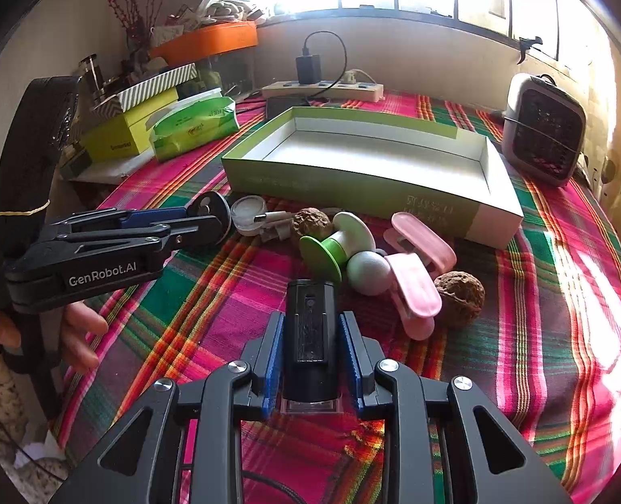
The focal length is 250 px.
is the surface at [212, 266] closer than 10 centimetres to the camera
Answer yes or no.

no

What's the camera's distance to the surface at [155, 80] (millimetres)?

Close to 305 millimetres.

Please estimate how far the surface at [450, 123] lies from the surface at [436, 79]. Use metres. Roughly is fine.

approx 0.22 metres

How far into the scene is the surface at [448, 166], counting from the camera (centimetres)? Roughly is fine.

Depth: 22 centimetres.

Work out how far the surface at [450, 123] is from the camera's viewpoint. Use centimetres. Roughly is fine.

Close to 33 centimetres.

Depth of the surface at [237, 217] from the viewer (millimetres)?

Around 172 millimetres.

